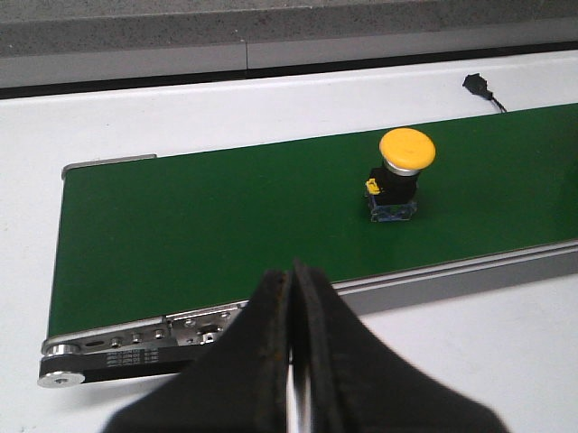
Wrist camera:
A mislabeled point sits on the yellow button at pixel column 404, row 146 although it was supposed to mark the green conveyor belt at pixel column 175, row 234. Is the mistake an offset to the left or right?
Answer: right
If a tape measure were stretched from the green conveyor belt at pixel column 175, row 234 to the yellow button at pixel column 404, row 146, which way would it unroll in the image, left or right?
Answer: right
